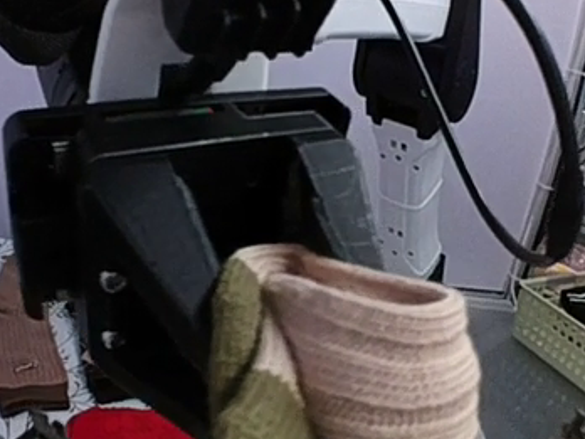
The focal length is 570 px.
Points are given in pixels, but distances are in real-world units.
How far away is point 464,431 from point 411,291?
2.8cm

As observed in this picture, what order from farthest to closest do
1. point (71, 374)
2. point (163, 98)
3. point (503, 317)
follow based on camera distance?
point (503, 317)
point (71, 374)
point (163, 98)

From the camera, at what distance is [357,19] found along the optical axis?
12.68 inches

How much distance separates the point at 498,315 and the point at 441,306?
0.811m

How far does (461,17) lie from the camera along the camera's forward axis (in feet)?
1.312

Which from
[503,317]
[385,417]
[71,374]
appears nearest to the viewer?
[385,417]

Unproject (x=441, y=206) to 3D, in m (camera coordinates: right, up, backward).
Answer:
(0.225, 0.019, -0.850)

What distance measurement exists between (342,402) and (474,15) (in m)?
0.390

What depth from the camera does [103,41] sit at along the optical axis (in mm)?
138

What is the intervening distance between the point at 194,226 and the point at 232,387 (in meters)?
0.038

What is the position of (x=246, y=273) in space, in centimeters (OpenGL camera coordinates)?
(-0.9, -1.1, -11.5)

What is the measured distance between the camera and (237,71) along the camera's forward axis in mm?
163

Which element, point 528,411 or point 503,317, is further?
point 503,317

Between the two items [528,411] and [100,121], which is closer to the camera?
[100,121]

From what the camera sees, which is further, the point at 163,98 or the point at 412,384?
the point at 163,98

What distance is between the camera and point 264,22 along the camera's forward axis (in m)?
0.117

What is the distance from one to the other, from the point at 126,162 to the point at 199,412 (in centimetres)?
6.1

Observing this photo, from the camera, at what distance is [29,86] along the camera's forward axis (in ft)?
2.564

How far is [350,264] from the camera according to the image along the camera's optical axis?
0.129m

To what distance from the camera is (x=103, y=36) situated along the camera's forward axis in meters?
0.137

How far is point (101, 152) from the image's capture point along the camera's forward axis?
0.411 ft

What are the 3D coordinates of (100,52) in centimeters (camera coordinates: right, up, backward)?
(-5.1, 4.3, -14.0)

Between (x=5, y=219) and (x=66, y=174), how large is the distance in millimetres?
836
